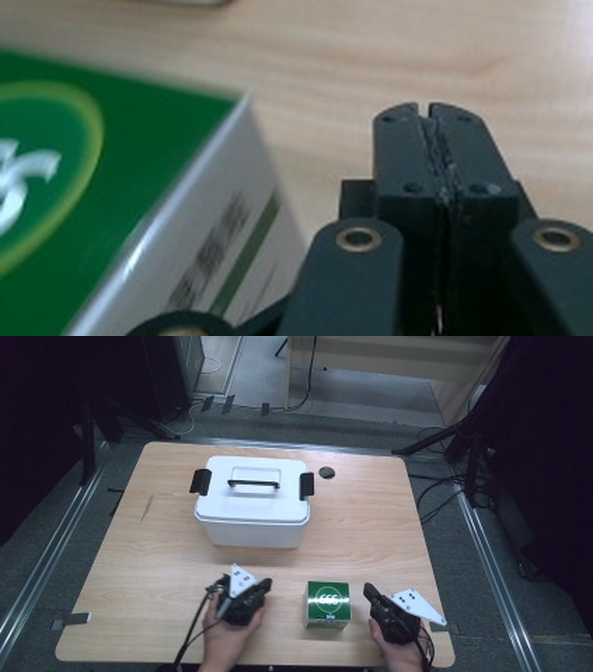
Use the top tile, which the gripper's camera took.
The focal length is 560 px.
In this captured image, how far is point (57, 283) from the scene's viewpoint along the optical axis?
0.301ft

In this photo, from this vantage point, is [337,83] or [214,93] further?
[337,83]

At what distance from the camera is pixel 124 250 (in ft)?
0.305

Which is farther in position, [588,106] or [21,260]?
[588,106]

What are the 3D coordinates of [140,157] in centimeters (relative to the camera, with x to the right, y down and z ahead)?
(-2.7, -0.2, 10.5)

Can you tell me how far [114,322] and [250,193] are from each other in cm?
3.9

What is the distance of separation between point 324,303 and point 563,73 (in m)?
0.170

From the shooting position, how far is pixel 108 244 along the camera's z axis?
94 mm

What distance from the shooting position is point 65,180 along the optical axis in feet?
0.345

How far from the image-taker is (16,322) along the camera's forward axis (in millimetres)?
89

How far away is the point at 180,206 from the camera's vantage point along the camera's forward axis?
0.327ft

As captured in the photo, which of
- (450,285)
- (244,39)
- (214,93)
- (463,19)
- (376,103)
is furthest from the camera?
(244,39)

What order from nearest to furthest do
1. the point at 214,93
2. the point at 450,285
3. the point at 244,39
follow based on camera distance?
the point at 450,285 → the point at 214,93 → the point at 244,39

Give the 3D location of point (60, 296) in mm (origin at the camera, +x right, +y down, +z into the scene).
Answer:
(-34, 19, 90)

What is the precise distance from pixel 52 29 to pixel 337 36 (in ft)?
0.481

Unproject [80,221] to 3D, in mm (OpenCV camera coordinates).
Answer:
(-35, 9, 98)

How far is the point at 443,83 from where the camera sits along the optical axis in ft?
0.669

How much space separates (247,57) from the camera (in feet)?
0.786

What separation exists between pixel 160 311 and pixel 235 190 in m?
0.026

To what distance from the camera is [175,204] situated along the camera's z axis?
98 millimetres

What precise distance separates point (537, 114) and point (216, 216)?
4.93 inches

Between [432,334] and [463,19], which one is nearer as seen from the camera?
[432,334]
